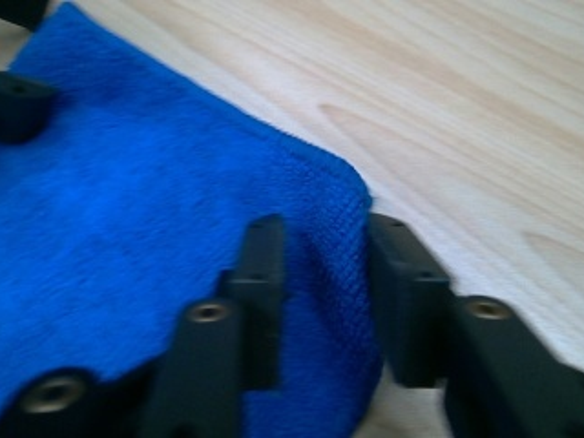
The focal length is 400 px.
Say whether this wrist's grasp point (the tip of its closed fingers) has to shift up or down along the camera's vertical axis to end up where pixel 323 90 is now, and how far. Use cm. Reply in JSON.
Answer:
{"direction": "up", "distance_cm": 5.2}

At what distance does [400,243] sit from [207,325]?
0.042m

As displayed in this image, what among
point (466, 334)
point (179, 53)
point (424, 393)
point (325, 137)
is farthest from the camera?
point (179, 53)

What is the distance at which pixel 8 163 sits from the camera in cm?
12.0

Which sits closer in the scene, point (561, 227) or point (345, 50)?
point (561, 227)

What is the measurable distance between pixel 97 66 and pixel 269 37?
6.4 centimetres

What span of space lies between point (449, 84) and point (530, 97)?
27 mm

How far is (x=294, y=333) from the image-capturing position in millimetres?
91

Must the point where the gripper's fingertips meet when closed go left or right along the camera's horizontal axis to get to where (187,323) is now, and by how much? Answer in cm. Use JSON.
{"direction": "left", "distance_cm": 2.4}

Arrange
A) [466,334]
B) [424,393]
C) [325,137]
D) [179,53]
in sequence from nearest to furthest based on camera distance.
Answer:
1. [466,334]
2. [424,393]
3. [325,137]
4. [179,53]

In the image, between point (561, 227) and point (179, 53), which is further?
point (179, 53)

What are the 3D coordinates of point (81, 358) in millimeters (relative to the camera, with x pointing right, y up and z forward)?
(-49, -32, 91)

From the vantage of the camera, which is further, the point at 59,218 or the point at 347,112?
the point at 347,112

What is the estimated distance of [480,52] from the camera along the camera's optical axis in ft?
0.477

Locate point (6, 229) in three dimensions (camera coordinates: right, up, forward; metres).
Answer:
(-0.078, -0.003, 0.107)

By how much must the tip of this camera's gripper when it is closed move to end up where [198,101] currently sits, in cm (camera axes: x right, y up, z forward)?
(-3.8, 4.4, 1.3)

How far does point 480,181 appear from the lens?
0.123m

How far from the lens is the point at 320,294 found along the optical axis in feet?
0.309

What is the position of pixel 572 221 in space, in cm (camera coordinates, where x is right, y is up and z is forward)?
(8.2, -0.1, 11.6)

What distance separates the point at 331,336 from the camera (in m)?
0.091

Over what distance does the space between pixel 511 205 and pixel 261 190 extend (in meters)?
0.075

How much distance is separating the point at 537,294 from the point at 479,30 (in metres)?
0.102

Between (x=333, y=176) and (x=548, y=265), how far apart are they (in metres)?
0.066

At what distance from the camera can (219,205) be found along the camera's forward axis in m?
0.106

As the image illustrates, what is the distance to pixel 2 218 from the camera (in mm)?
110

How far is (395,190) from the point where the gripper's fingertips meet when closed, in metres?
0.030

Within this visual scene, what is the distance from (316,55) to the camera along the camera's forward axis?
0.489ft
